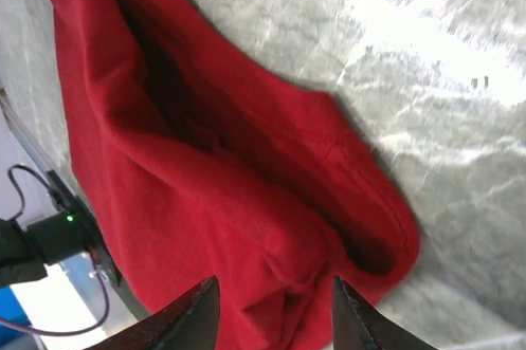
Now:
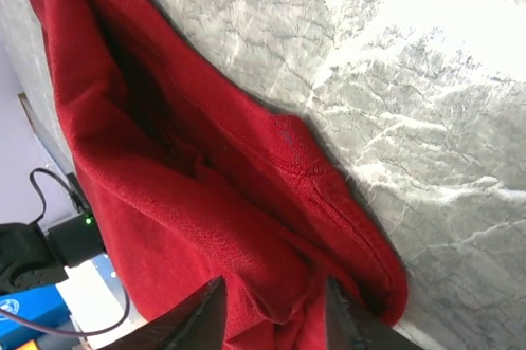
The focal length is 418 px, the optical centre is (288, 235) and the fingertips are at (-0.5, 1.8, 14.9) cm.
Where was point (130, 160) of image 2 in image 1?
[155, 136]
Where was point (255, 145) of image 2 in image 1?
[281, 122]
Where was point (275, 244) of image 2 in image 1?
[301, 212]
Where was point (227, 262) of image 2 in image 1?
[251, 230]
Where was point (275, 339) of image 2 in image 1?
[283, 315]
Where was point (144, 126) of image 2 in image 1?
[162, 109]
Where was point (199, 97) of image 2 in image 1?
[224, 79]
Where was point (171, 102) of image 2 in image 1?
[194, 85]
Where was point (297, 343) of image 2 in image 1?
[305, 317]
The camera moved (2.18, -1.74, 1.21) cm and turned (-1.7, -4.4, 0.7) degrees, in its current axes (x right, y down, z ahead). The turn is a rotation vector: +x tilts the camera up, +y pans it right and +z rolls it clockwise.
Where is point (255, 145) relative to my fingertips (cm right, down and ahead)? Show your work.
Same point in image 1: (281, 122)
Lens distortion: small
Corrected for the turn = (281, 122) rotated by (1.7, 4.4, -0.7) degrees = (312, 108)
Parallax in x = 312 - 255 = 57 px
Pixels from centre = 312 - 288 = 24 px
Depth = (focal length * move right - pixels from centre * move ahead) / parallax = (418 * 2.18 - 24 * 1.21) / 57 = (911.24 - 29.04) / 57 = 882.2 / 57 = 15.5 cm
Right of the camera = (x - centre x) * depth / focal length = (255 - 288) * 15.5 / 418 = -1.2 cm
Down from the camera = (y - centre y) * depth / focal length = (145 - 235) * 15.5 / 418 = -3.3 cm
Offset = (right, down, depth) - fingertips = (-1.2, -3.3, 15.5) - (-0.5, 1.8, 14.9) = (-0.7, -5.1, 0.6) cm
Between the fingers? no
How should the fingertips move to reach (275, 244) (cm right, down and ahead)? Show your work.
Same point in image 1: (301, 212)
Lens distortion: small
Corrected for the turn = (301, 212) rotated by (1.7, 4.4, -0.7) degrees = (333, 199)
Parallax in x = 333 - 275 = 58 px
Pixels from centre = 333 - 288 = 45 px
Depth = (focal length * move right - pixels from centre * move ahead) / parallax = (418 * 2.18 - 45 * 1.21) / 58 = (911.24 - 54.45) / 58 = 856.79 / 58 = 14.8 cm
Right of the camera = (x - centre x) * depth / focal length = (275 - 288) * 14.8 / 418 = -0.5 cm
Down from the camera = (y - centre y) * depth / focal length = (244 - 235) * 14.8 / 418 = 0.3 cm
Offset = (right, down, depth) - fingertips = (-0.5, 0.3, 14.8) - (-0.5, 1.8, 14.9) = (0.0, -1.5, -0.1) cm
Between the fingers? maybe
